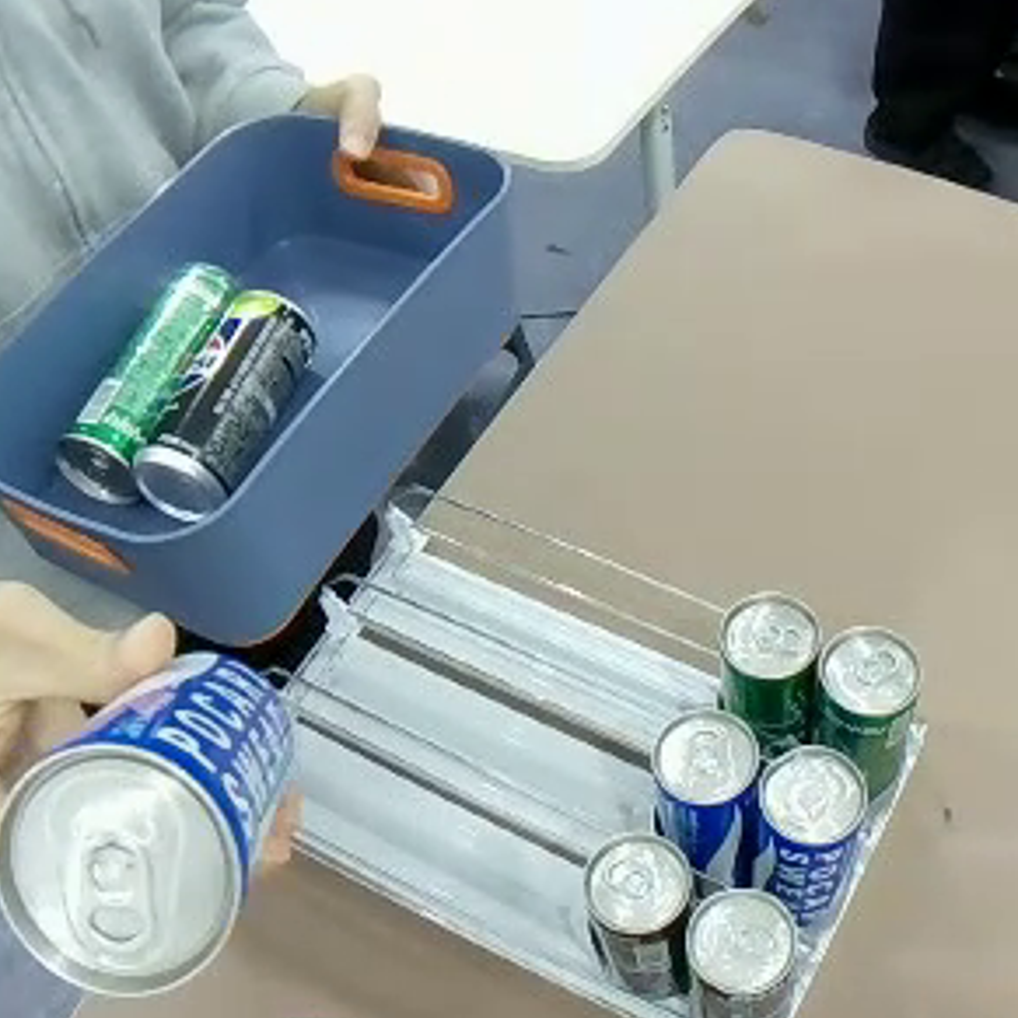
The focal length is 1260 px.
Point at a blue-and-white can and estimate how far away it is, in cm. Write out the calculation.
Pixel: (708, 753)
Edges: (659, 799), (753, 799)
Size in pixels = 753 - 659 = 94 px
True size ~ 4.5 cm
Depth = focal length * true size / size in pixels = 1260 * 4.5 / 94 = 60.3 cm
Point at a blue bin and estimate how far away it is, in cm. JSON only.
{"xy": [390, 351], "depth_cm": 54.9}
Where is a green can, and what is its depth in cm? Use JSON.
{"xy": [131, 397], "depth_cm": 55.3}
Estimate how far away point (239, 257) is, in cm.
66.0
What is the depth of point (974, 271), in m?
0.985
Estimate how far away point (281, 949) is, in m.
0.696
